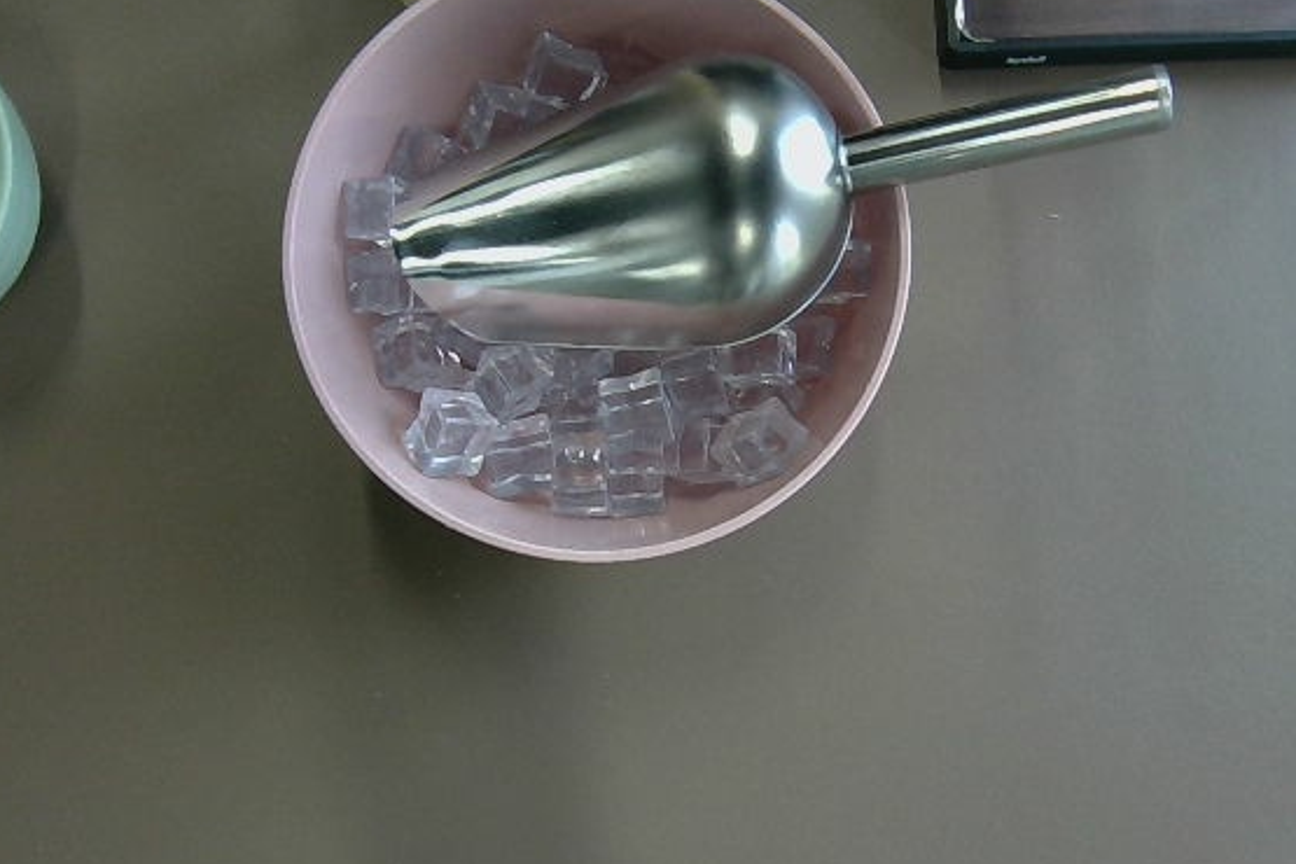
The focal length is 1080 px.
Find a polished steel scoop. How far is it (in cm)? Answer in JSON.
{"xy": [671, 216], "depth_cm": 33.1}
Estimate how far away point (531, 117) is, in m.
0.383
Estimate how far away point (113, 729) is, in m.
0.425
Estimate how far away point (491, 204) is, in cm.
34.4
